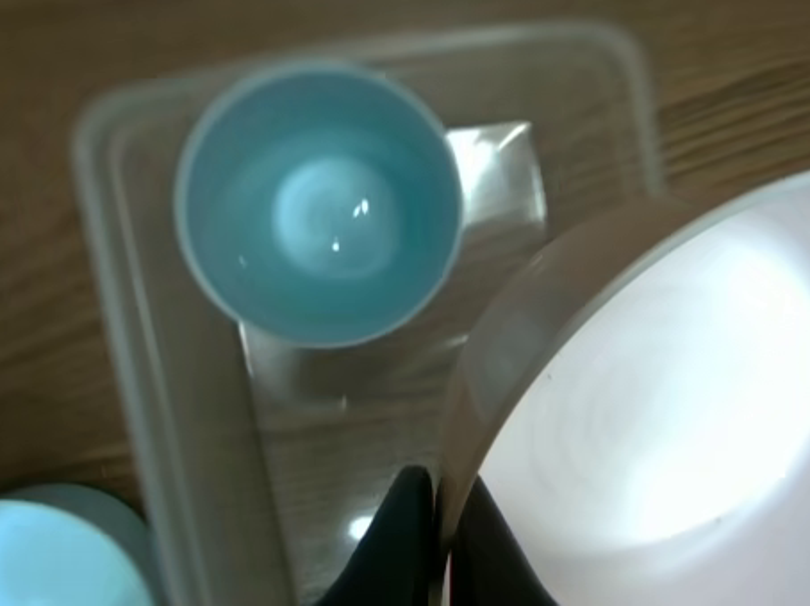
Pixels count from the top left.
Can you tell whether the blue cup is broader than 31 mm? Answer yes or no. yes
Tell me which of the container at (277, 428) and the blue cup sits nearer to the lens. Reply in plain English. Pretty sure it's the blue cup.
